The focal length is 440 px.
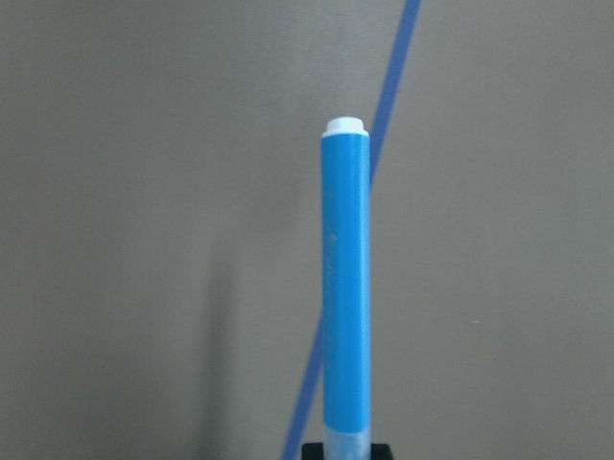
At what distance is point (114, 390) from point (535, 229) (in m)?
0.282

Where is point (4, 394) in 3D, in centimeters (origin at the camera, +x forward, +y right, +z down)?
(23.8, -16.4, 9.0)

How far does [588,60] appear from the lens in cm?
29.8

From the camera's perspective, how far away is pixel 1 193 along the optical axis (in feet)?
0.769

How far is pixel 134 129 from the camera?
247mm

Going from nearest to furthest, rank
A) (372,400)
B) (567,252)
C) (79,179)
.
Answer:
(79,179) → (372,400) → (567,252)

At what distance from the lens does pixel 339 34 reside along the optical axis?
268 mm

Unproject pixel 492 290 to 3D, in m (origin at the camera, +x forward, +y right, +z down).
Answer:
(0.293, 0.123, 0.041)

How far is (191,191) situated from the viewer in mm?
255

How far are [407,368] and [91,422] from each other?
7.47 inches

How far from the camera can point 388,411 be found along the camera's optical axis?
282mm

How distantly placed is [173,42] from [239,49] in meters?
0.037

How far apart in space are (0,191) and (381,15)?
9.44 inches

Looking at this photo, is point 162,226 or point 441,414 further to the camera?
point 441,414

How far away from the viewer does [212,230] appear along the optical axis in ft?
0.846

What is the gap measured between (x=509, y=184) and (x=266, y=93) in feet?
0.553

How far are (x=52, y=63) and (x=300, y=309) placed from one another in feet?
0.639

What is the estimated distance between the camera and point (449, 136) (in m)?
0.283

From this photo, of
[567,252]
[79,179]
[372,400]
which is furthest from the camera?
[567,252]

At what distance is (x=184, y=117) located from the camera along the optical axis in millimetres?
252

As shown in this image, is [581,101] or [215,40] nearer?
[215,40]

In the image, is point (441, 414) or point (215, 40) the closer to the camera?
point (215, 40)

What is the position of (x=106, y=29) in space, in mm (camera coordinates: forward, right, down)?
(243, -111, -110)
